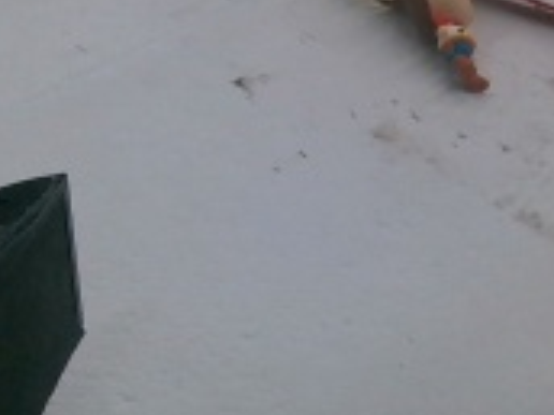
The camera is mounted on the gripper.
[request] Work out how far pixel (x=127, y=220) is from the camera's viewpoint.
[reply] Roughly 0.186 meters.
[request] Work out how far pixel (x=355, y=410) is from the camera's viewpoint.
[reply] Roughly 0.152 meters.
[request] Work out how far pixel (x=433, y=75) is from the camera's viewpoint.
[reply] Roughly 0.249 meters.
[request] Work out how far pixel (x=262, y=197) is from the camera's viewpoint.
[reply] Roughly 0.197 meters.
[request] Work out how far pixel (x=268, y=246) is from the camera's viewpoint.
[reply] Roughly 0.184 meters.
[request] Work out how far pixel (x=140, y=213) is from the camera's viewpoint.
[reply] Roughly 0.188 meters.
